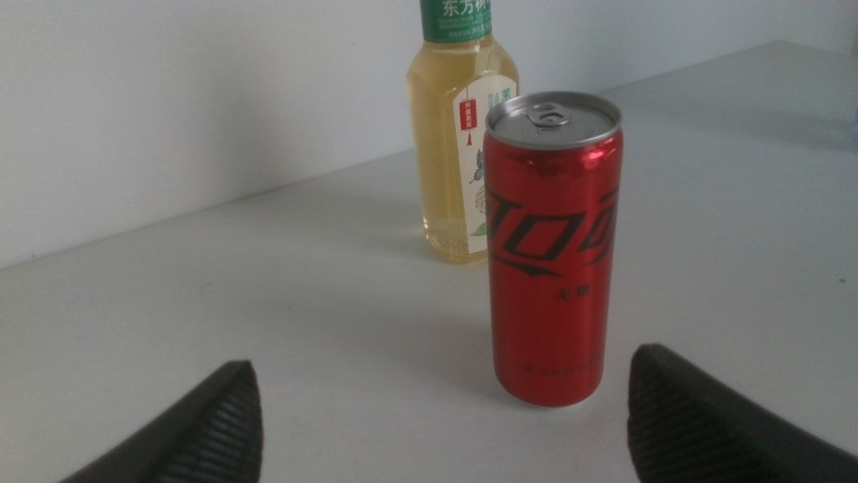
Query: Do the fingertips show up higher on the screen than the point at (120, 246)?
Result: No
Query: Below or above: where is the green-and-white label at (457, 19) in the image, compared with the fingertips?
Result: Above
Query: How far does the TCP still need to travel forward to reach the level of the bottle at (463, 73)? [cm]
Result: 26.4 cm
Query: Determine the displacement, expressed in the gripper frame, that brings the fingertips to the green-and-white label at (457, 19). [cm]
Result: Right by 1.3 cm; up by 6.6 cm; forward by 26.5 cm
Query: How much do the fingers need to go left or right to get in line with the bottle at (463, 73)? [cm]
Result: Right by 1.6 cm
